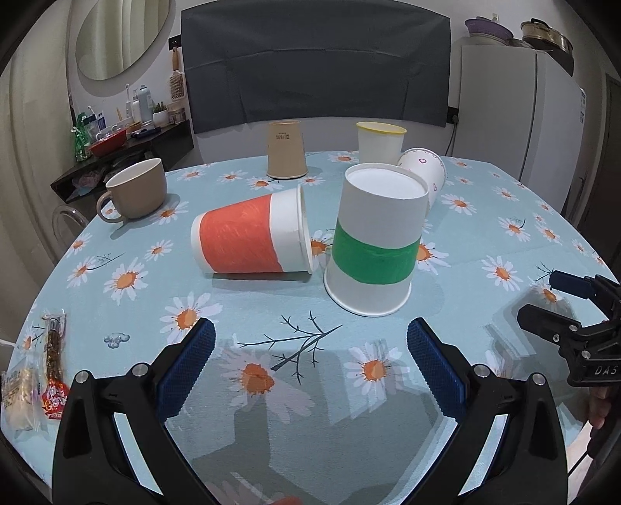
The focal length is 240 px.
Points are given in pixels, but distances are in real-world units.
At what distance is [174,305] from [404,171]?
0.206 meters

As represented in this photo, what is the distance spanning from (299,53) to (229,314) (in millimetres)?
974

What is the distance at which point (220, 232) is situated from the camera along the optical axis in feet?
0.556

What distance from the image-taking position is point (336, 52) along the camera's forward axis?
69.7 centimetres

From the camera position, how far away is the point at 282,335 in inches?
6.23

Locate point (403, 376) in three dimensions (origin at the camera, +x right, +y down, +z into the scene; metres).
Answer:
(0.060, 0.079, 0.130)

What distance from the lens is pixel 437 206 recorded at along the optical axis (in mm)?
296

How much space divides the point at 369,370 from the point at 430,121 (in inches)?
45.62

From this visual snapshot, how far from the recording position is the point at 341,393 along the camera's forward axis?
125 mm

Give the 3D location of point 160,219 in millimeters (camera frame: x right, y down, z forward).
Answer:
(-211, -48, 288)

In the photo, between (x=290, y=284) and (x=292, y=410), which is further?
(x=290, y=284)

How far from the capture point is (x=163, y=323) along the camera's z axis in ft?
0.529

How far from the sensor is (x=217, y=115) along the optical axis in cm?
82.2

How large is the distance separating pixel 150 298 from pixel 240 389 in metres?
0.123

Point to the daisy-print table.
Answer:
(504, 217)

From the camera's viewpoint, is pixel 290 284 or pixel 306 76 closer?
pixel 290 284

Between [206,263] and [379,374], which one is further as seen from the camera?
[206,263]

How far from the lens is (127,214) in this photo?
0.274 metres
